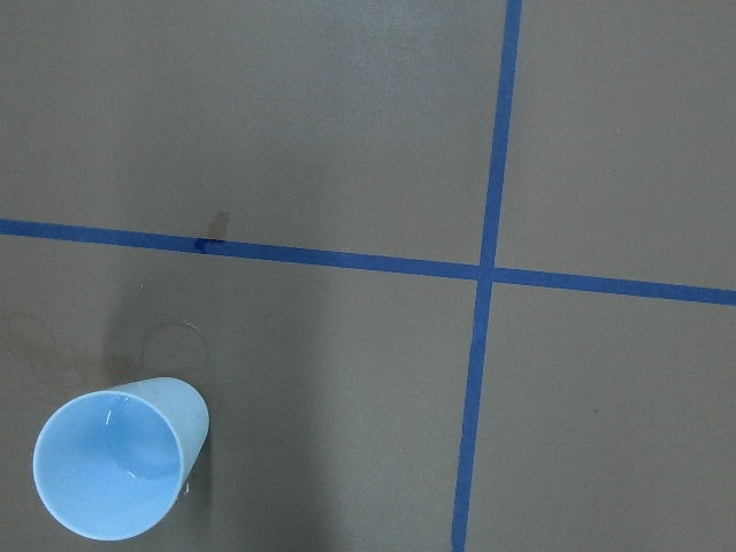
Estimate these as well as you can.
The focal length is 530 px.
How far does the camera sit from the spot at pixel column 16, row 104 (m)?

roughly 0.342 m

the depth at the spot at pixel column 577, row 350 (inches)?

roughly 13.9 in

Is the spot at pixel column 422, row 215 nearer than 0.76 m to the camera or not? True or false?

true

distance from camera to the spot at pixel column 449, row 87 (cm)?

roughly 34.6 cm

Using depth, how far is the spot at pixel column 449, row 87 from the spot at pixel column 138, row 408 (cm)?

roughly 28.8 cm

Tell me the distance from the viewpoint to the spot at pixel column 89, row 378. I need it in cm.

roughly 34.8 cm

